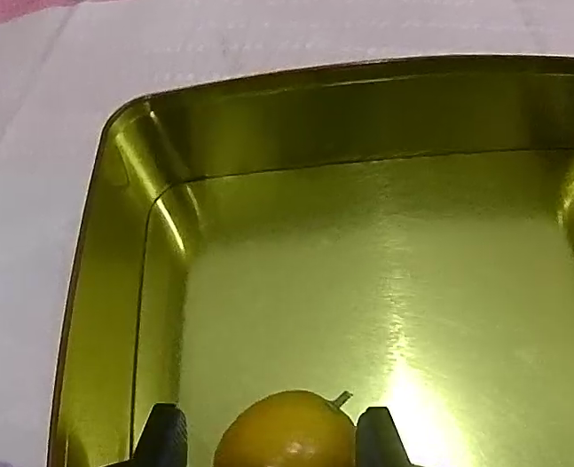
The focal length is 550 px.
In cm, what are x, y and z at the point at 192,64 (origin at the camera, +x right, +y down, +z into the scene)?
(-4.2, -7.6, 23.4)

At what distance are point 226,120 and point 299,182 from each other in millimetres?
36

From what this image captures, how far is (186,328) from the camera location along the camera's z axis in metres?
0.168

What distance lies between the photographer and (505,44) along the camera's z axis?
218 mm

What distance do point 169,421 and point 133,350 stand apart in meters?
0.063

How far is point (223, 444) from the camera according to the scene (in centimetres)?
12.2

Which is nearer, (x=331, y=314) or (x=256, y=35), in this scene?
(x=331, y=314)

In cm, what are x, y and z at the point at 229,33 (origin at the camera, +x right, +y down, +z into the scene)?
(-2.6, -9.4, 24.3)

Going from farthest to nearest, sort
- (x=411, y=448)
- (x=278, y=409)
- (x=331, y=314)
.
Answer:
(x=331, y=314) → (x=411, y=448) → (x=278, y=409)

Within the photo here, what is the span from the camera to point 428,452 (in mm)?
140

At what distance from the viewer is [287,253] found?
0.177 m

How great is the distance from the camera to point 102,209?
0.479ft

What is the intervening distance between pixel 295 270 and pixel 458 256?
0.052 m

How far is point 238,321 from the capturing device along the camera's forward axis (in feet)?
0.548

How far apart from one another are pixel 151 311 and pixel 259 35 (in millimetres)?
139

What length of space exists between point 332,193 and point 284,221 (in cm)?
1.9

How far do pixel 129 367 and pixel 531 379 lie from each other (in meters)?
0.120

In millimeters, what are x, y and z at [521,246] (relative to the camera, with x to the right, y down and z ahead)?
(77, 3, 167)

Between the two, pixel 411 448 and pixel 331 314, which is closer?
pixel 411 448

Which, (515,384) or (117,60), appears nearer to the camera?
(515,384)

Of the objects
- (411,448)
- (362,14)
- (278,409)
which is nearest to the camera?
(278,409)

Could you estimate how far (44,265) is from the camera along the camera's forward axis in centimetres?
18.8

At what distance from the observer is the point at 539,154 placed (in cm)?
18.2
